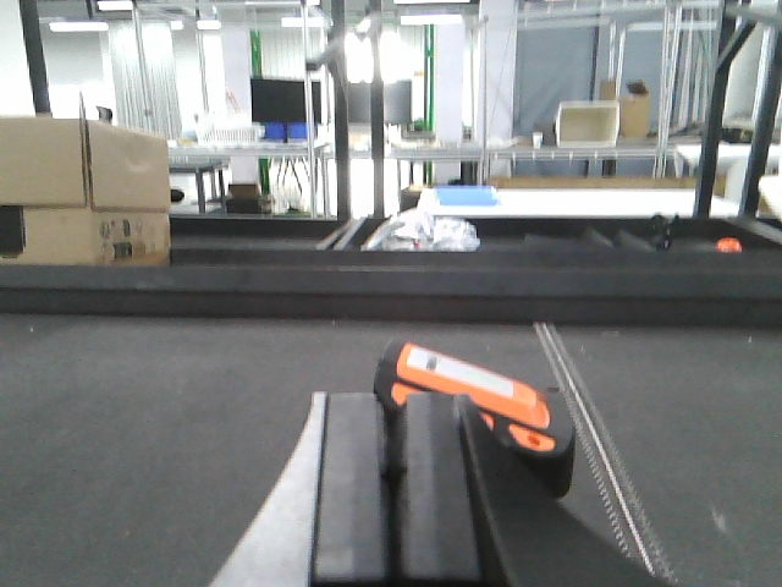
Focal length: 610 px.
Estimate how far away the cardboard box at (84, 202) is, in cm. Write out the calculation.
Physical size ≈ 21.7 cm
Edge pixels: (84, 121), (84, 263)
Apparent size = 263 - 121 = 142 px
Distance from the camera = focal length · physical size / apparent size = 610 · 21.7 / 142 = 93.2 cm
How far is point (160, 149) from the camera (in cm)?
115.0
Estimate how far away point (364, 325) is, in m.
0.884
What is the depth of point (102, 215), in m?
0.971
